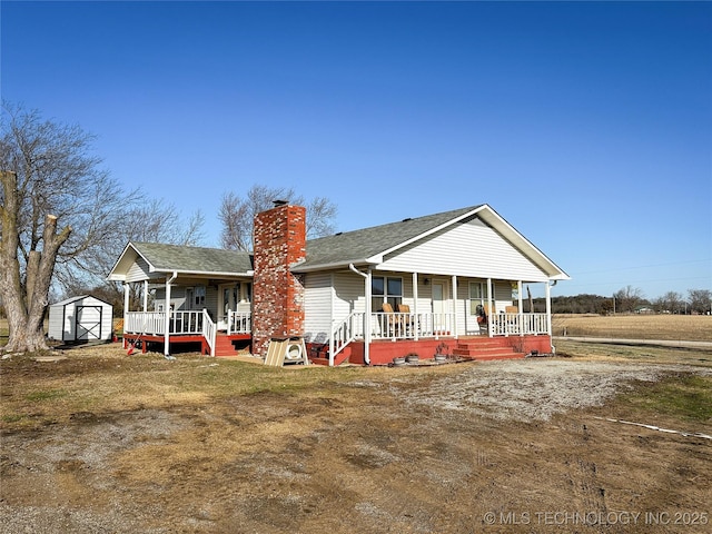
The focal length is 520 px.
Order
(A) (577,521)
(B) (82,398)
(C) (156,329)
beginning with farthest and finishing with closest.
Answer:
(C) (156,329) > (B) (82,398) > (A) (577,521)

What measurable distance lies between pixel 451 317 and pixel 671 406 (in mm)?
10452

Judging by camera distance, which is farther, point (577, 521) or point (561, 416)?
point (561, 416)

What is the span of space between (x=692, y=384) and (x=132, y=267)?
2080cm

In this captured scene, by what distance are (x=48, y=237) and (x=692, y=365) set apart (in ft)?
76.5

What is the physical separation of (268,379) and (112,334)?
23308 millimetres

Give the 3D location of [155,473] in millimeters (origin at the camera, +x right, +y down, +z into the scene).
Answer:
(-1989, 2044, 5121)

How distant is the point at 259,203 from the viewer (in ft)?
149

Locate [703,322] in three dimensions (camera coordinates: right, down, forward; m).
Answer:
(33.81, 5.36, 50.28)

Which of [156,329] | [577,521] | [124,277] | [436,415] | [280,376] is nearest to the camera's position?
[577,521]

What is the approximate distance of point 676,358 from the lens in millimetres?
19422

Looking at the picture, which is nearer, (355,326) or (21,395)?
(21,395)

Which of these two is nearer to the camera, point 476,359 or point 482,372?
point 482,372

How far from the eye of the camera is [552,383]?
1160cm

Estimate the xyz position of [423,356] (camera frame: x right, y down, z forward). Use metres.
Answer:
(2.15, 2.86, 16.50)

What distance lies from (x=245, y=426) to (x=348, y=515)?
3466mm

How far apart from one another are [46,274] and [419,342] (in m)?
14.6

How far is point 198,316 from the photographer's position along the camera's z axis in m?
22.3

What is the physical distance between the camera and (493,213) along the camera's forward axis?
61.7ft

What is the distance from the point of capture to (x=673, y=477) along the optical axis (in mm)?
5082

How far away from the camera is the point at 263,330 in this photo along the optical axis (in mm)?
18328

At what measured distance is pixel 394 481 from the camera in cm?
493

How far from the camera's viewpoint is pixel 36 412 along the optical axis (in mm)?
8258
